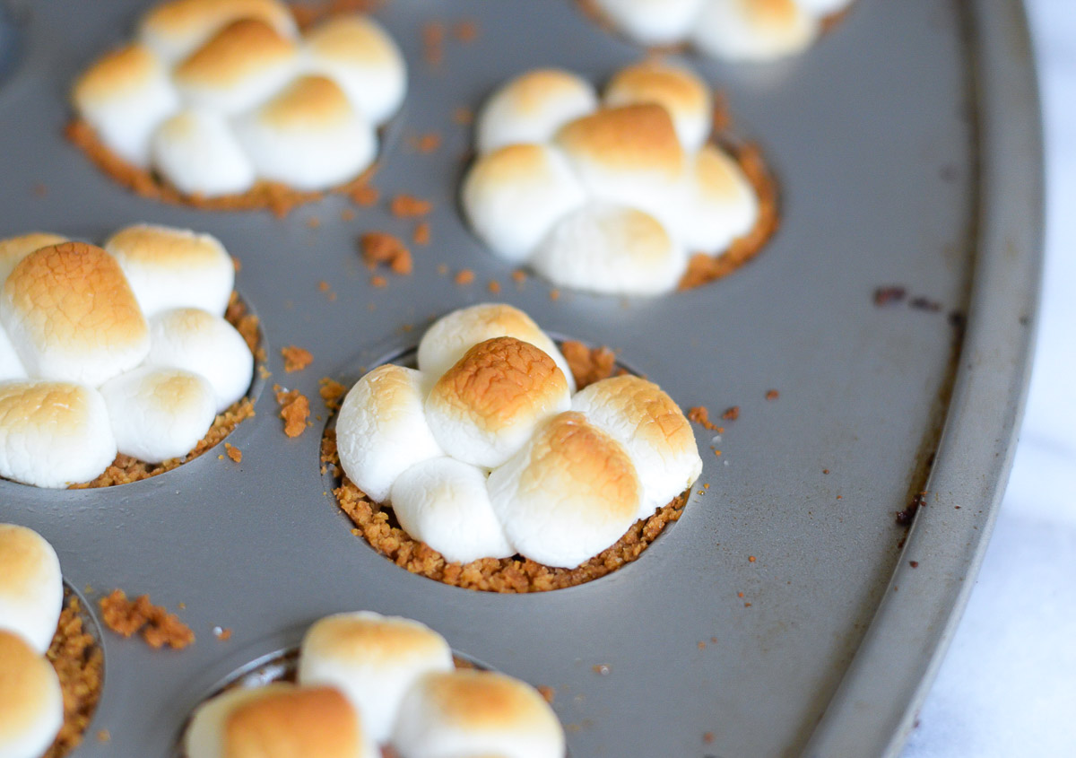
Does the camera see the s'mores tart at [507, 458] from a shorter distance than the marshmallow in muffin cup at [611, 252]? (yes/no)
=> yes
How far is the toasted marshmallow at [481, 331] away from the s'mores tart at [507, 458] (millimetres)? Roughly is fine.
=> A straight line from the toasted marshmallow at [481, 331] to the s'mores tart at [507, 458] would be 20 millimeters long.
Quick check: how far is point [148, 193] from the marshmallow in muffin cup at [611, 252] (millimetres)? Roughly is fine.
=> Measured in 3D, the distance from point [148, 193] to the marshmallow in muffin cup at [611, 252] is 68 millimeters.
